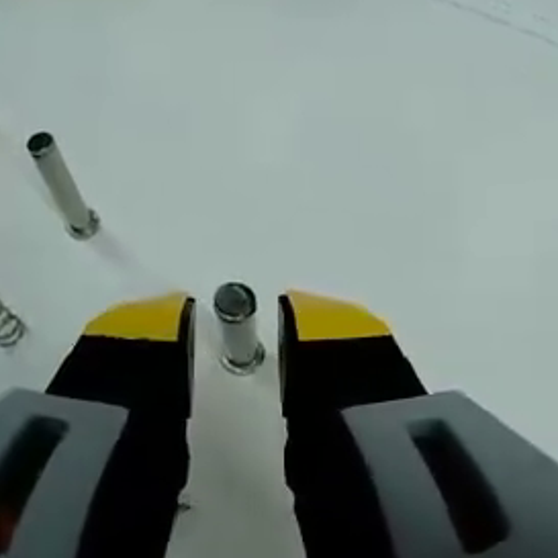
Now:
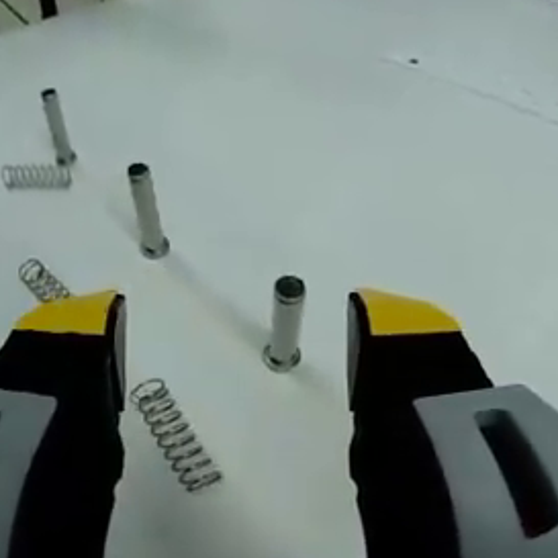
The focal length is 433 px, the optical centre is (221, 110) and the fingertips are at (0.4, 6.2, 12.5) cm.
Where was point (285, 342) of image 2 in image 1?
[242, 347]
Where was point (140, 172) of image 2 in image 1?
[43, 145]
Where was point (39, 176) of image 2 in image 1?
out of view
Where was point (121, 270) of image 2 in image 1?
[49, 256]
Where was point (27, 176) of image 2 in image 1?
out of view
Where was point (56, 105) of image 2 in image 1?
out of view
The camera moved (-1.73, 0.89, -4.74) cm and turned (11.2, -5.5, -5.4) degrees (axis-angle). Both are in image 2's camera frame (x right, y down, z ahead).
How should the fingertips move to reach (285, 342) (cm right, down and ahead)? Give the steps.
Same point in image 1: (242, 347)
Lens distortion: significant, but it mostly cancels in the depth
Corrected for the turn = (242, 347) rotated by (-11.2, 5.5, 5.4) degrees = (260, 478)
Shift in y = 478 − 342 = 136 px
Pixels from centre = 478 − 110 = 368 px
Depth = (focal length × move down − pixels from centre × move ahead) / shift = (433 × 0.89 − 368 × (-4.74)) / 136 = (385.37 − (-1744.32)) / 136 = 2129.69 / 136 = 15.7 cm
Right of the camera ≈ 2.6 cm
Down from the camera ≈ 9.5 cm
From the fingertips = (right, down, depth) − fingertips = (2.6, 9.5, 15.7) − (0.4, 6.2, 12.5) = (2.2, 3.3, 3.2) cm
If I closed now, would that point be between the fingertips? no
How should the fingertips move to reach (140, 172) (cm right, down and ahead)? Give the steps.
Same point in image 1: (43, 145)
Lens distortion: too large to triangulate
Depth ≈ 20.7 cm
Right of the camera = (x − centre x) × depth / focal length = (140 − 221) × 20.7 / 433 = -3.9 cm
Down from the camera = (y − centre y) × depth / focal length = (172 − 110) × 20.7 / 433 = 3.0 cm
From the fingertips = (right, down, depth) − fingertips = (-3.9, 3.0, 20.7) − (0.4, 6.2, 12.5) = (-4.3, -3.2, 8.2) cm
If I closed now, would that point be between the fingertips? no
